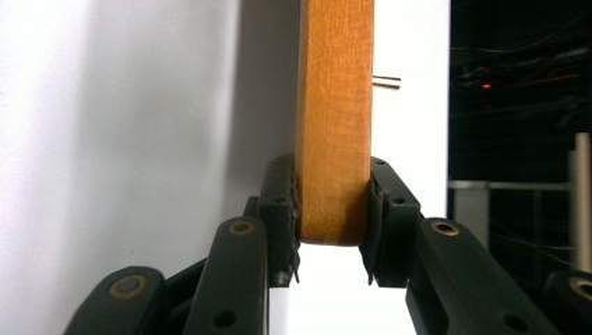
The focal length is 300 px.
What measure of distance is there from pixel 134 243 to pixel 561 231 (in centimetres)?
175.7

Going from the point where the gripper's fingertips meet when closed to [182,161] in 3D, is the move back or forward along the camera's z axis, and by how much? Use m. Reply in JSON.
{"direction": "forward", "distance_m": 0.032}

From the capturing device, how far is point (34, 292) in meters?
0.106

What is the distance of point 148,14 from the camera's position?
13.4 cm

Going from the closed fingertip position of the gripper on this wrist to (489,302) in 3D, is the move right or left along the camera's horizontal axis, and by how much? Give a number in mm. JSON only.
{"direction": "right", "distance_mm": 23}

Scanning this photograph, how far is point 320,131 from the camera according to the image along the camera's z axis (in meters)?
0.086

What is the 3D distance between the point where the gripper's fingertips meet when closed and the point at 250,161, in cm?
7.1

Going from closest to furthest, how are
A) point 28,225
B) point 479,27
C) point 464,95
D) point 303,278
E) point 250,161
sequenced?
point 28,225 → point 250,161 → point 303,278 → point 479,27 → point 464,95

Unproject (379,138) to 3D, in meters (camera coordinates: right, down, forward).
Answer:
(0.076, -0.026, 0.277)

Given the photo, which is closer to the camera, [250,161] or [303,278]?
[250,161]

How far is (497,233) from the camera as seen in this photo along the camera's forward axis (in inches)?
60.40

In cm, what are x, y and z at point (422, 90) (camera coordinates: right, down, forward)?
(14.6, -8.9, 34.9)

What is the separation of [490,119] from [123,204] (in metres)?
1.795

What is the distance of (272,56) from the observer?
7.32 inches

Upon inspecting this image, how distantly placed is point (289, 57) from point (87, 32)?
0.112 m

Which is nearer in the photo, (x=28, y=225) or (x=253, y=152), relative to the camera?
(x=28, y=225)

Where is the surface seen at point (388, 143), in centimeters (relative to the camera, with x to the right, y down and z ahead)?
(8.9, -2.3, 29.0)

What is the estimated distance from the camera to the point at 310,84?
8.5 cm

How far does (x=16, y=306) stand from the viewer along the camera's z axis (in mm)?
103

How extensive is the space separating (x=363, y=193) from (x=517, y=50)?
1.602 metres

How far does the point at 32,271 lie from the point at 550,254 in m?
1.831

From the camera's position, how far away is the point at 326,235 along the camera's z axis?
0.285 ft

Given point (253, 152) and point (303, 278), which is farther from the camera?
point (303, 278)

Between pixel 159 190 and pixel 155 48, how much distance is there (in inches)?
2.53

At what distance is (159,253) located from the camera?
0.137 m

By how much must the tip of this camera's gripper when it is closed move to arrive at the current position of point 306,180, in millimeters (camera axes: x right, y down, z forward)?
(-6, -3, -25)

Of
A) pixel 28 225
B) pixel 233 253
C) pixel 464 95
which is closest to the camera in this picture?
pixel 233 253
